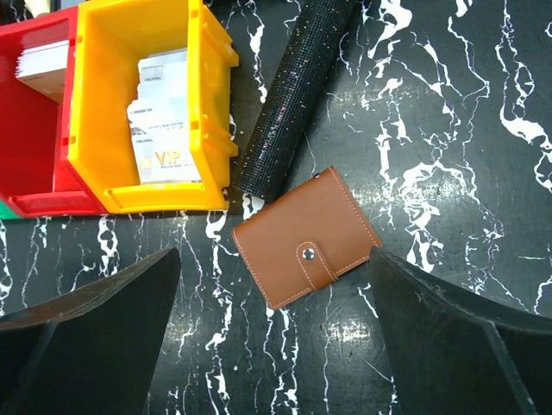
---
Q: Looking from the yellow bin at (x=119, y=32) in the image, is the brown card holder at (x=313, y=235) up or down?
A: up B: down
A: B
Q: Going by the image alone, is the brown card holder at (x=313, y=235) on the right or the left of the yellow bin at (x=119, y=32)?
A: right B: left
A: A
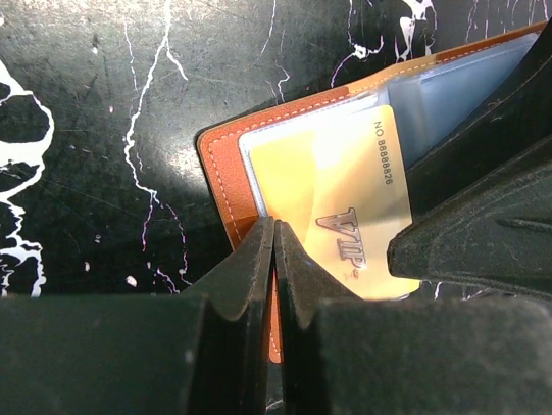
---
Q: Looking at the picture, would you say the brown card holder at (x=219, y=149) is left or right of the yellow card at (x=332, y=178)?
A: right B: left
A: B
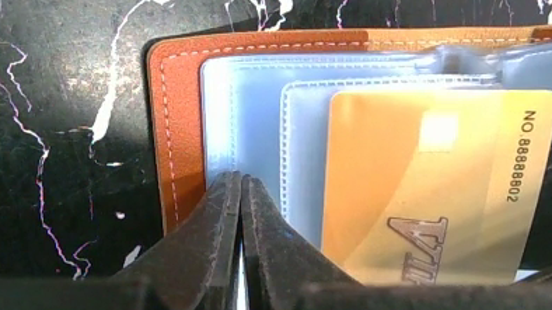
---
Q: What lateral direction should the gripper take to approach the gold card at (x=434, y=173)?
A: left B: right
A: B
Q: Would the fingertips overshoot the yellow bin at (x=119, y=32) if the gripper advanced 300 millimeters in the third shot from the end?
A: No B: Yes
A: B
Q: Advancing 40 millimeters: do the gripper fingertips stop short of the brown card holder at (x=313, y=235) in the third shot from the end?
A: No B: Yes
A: B
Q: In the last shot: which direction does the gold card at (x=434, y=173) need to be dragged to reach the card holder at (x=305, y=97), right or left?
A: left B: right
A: A
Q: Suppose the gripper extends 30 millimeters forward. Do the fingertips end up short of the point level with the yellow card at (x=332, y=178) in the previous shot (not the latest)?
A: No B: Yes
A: A
